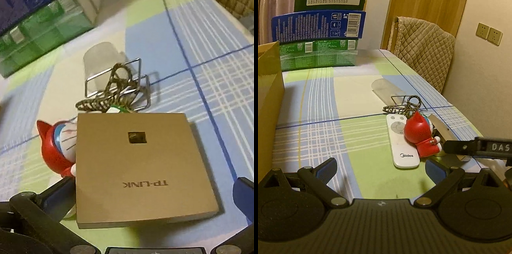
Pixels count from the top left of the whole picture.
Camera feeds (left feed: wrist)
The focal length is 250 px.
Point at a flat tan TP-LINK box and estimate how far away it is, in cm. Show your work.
Location: (142, 166)
Endpoints: (76, 171), (205, 163)
Span in the image = √((205 − 76)² + (171 − 163)²) = 129 px
Real span ≈ 7.9 cm
Distance from the camera = focal length × real span / span in the image = 250 × 7.9 / 129 = 15.3 cm
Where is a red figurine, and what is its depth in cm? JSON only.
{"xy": [54, 149], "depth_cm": 17.6}
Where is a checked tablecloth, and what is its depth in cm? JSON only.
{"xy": [238, 106], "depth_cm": 20.5}
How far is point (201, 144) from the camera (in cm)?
19.6
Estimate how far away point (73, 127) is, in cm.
18.5
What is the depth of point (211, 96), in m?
0.226
